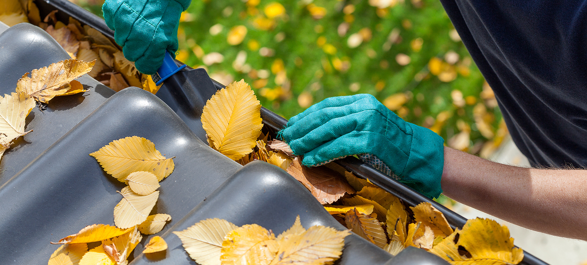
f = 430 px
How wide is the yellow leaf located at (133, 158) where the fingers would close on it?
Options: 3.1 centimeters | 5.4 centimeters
5.4 centimeters
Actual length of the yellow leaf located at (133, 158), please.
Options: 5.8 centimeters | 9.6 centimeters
9.6 centimeters
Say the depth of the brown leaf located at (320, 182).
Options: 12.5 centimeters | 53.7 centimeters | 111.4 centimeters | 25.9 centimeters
53.7 centimeters
